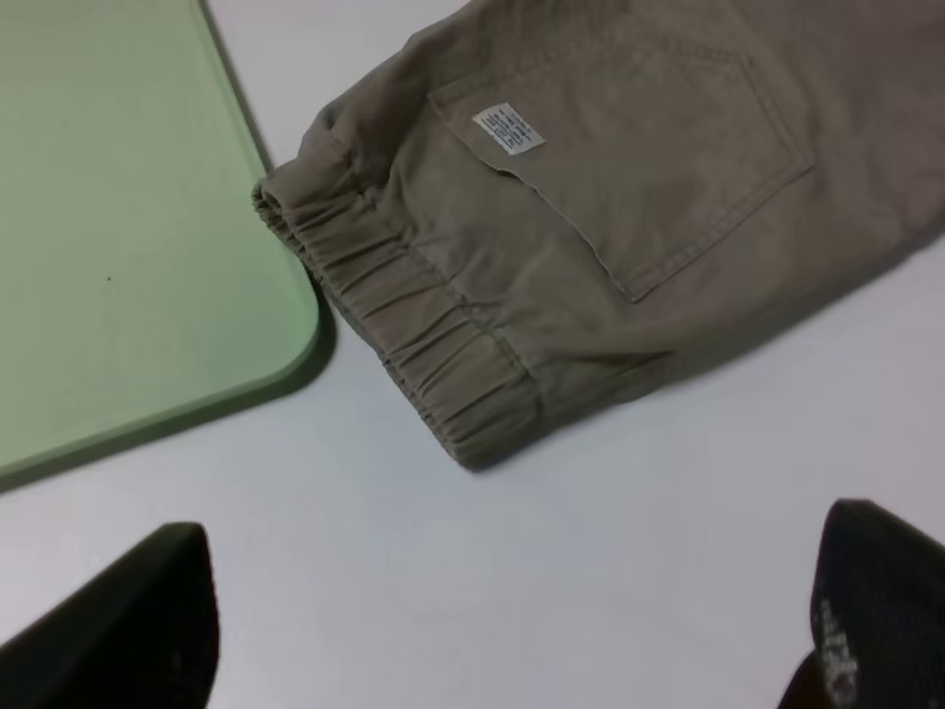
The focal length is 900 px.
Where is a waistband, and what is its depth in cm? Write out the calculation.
Pixel: (399, 318)
Edge pixels: (290, 163), (517, 446)
Apparent size = sqrt((517 - 290)^2 + (446 - 163)^2) = 363 px
Real size ≈ 16.3 cm
Distance from the camera = focal length * real size / apparent size = 900 * 16.3 / 363 = 40.4 cm
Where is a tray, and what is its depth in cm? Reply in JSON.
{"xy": [118, 222], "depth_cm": 43.8}
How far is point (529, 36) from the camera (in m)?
0.477
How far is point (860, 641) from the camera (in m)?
0.096
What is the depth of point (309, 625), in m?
0.342
